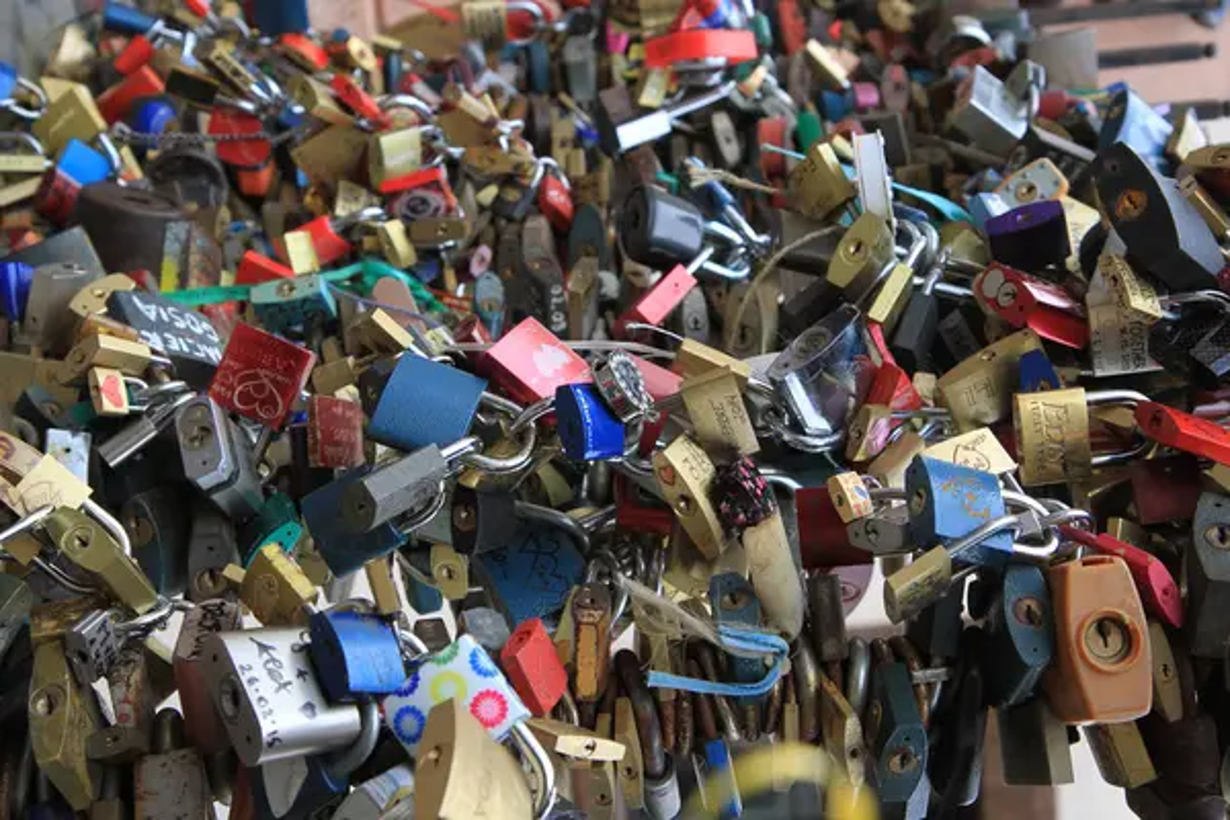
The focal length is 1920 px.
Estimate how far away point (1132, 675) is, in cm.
57.1
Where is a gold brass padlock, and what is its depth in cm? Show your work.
Position in the image: (62, 726)
Endpoints: (46, 644), (80, 810)
Apparent size = √((80 - 46)² + (810 - 644)²) = 169 px
True size ≈ 5.3 cm
Depth = focal length · true size / apparent size = 1920 · 5.3 / 169 = 60.2 cm
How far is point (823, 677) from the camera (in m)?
0.63
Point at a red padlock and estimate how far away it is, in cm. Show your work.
Position in the image: (1140, 572)
Endpoints: (1062, 525), (1181, 611)
Apparent size = √((1181 - 1062)² + (611 - 525)²) = 147 px
True size ≈ 4.6 cm
Depth = focal length · true size / apparent size = 1920 · 4.6 / 147 = 60.1 cm
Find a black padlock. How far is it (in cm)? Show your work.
Position in the image: (1157, 222)
Endpoints: (1101, 152), (1212, 288)
Apparent size = √((1212 - 1101)² + (288 - 152)²) = 176 px
True size ≈ 5.9 cm
Depth = focal length · true size / apparent size = 1920 · 5.9 / 176 = 64.4 cm
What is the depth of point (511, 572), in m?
0.66
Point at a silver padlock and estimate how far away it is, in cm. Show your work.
Position in the image: (273, 698)
Endpoints: (208, 636), (331, 751)
Apparent size = √((331 - 208)² + (751 - 636)²) = 168 px
True size ≈ 4.8 cm
Depth = focal length · true size / apparent size = 1920 · 4.8 / 168 = 54.9 cm
